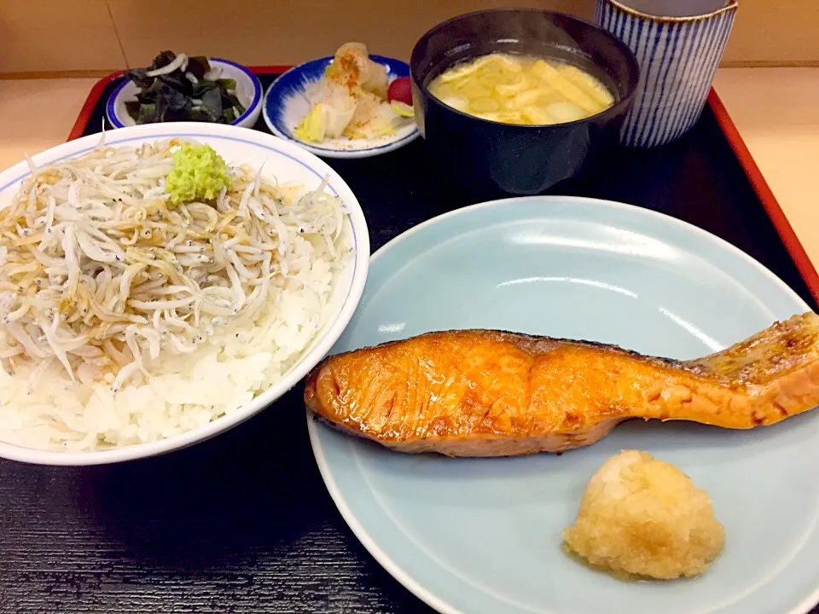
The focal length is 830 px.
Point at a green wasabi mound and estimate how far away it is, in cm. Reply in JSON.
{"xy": [196, 174], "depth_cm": 34.1}
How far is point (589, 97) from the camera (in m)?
0.431
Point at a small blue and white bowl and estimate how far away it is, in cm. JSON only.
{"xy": [298, 107], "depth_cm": 49.6}
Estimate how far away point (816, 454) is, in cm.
32.6
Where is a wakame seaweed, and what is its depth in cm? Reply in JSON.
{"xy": [182, 93], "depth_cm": 47.9}
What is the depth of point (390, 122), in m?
0.482
